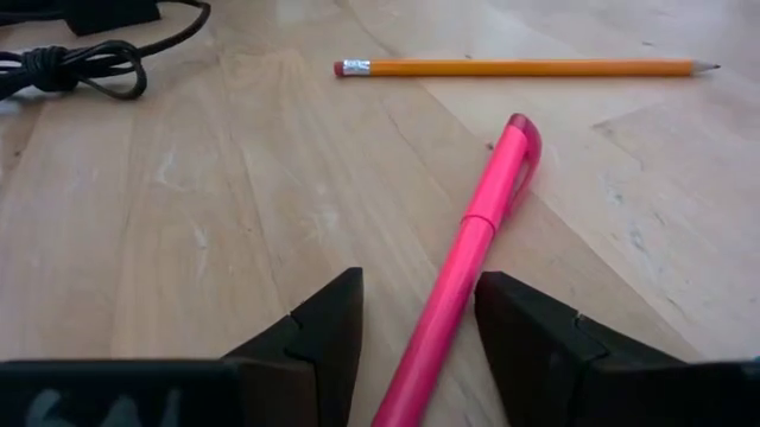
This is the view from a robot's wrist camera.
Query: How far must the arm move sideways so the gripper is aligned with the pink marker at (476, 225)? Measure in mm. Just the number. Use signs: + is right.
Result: 17
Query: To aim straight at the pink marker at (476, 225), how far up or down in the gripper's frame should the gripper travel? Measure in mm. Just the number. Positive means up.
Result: 14
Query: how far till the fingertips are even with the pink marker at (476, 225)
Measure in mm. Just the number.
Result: 7
